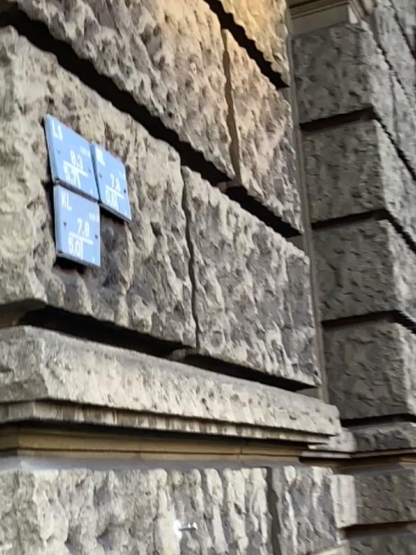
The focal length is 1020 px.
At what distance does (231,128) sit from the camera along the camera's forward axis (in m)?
2.90

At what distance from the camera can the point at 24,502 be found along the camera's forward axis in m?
1.55

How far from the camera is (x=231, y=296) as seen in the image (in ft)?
8.43

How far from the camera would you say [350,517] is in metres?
4.63

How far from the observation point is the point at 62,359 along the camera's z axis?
1.73 metres

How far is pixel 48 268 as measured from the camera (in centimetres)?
169

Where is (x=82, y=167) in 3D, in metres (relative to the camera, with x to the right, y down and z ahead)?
(-0.23, -0.20, 1.86)

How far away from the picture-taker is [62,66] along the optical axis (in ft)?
6.25

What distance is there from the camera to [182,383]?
2119mm

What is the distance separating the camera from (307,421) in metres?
3.01
